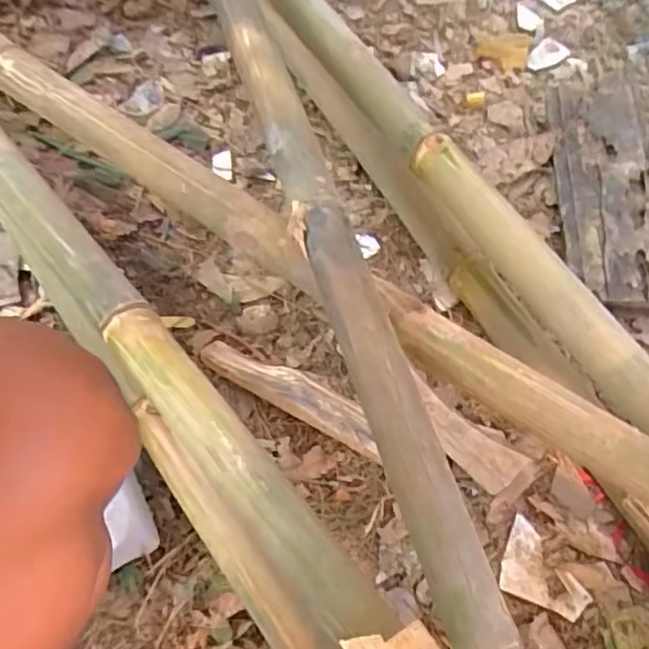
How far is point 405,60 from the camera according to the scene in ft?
3.31

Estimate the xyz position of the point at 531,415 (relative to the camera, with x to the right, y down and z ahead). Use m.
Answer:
(0.181, 0.079, 0.503)

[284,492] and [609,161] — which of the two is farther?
[609,161]

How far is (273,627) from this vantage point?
0.55 m

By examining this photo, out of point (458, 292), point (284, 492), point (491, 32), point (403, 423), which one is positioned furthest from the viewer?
point (491, 32)

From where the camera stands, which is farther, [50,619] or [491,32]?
[491,32]

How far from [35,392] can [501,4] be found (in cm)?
105.4

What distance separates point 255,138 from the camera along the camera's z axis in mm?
967

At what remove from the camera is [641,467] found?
463mm

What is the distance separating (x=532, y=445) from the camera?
0.66 meters

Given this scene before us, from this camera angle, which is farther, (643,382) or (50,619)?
(643,382)

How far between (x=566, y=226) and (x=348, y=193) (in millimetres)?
308

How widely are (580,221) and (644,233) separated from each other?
0.276 feet

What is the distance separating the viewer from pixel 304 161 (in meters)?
0.61

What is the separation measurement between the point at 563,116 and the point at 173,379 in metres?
0.64

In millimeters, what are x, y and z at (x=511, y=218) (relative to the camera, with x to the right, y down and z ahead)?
(202, -111, 647)

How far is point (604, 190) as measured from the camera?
78.4 cm

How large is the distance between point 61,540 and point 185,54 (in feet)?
2.99

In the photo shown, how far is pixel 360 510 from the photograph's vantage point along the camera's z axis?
2.098 feet

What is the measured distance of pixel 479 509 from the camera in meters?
0.64

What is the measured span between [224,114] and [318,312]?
1.249 ft

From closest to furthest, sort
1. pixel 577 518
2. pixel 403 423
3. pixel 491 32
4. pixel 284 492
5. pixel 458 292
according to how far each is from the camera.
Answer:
pixel 403 423 < pixel 284 492 < pixel 577 518 < pixel 458 292 < pixel 491 32

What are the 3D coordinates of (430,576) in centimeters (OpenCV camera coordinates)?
(7.5, 17.9, 40.3)
